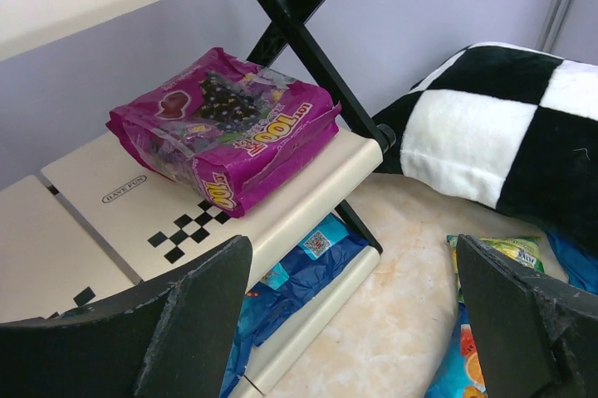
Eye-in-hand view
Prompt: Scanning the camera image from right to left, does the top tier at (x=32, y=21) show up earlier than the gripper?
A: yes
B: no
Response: B

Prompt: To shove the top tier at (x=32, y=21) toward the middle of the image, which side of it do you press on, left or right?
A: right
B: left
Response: B

